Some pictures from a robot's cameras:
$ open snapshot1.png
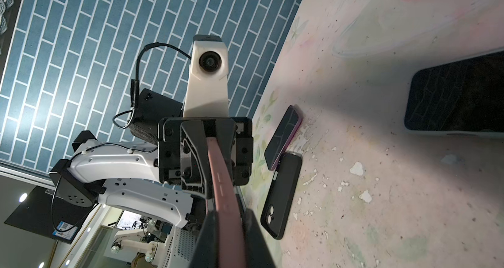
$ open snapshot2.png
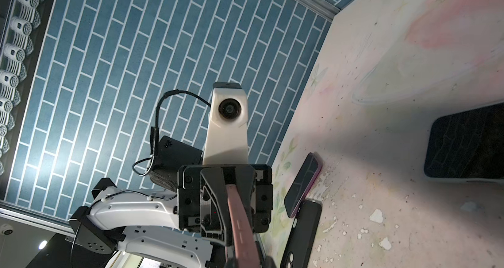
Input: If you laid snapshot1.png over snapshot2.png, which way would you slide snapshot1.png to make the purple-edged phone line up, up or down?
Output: down
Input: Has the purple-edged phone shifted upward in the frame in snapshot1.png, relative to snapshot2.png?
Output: yes
